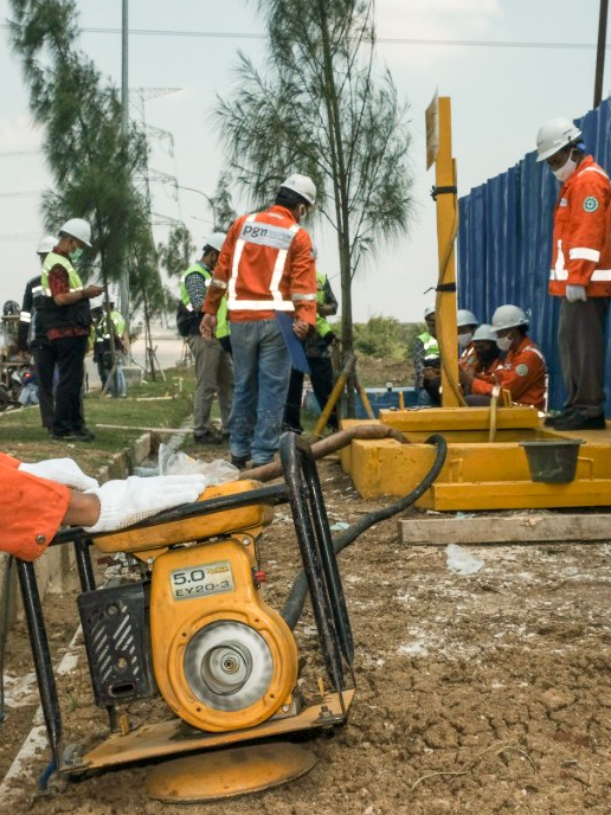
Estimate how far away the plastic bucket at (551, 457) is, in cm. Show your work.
Edge pixels: (520, 443), (581, 443)
Real size ≈ 28.8 cm
Size in the image = 581 − 520 = 61 px
Focal length ≈ 1100 px
Depth = focal length × real size ÷ size in the image = 1100 × 28.8 ÷ 61 = 519.3 cm
